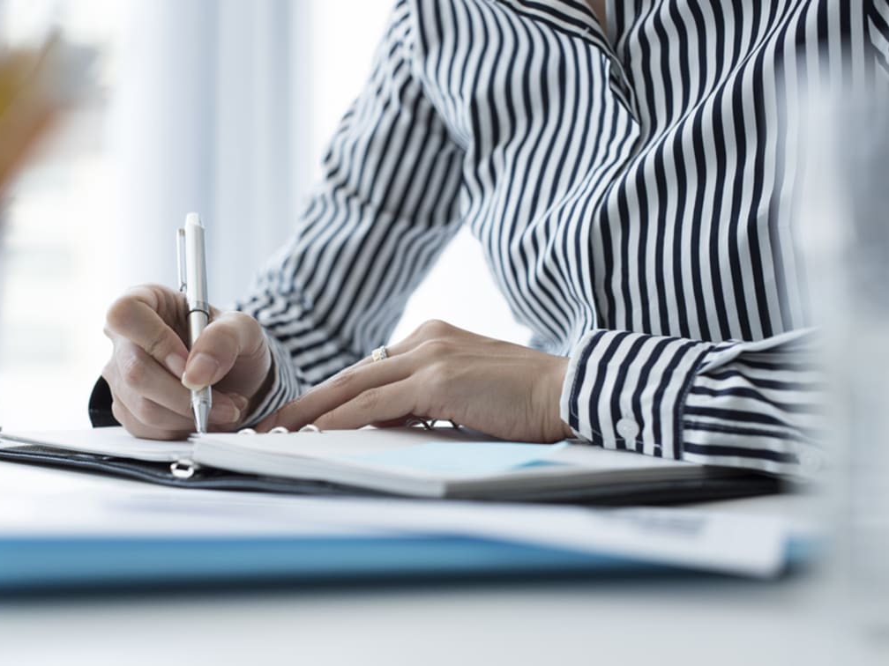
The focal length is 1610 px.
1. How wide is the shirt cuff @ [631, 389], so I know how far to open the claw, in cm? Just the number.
7.2
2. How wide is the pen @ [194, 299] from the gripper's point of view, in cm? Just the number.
1.2
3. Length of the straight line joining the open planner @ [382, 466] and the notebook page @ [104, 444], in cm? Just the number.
27.2
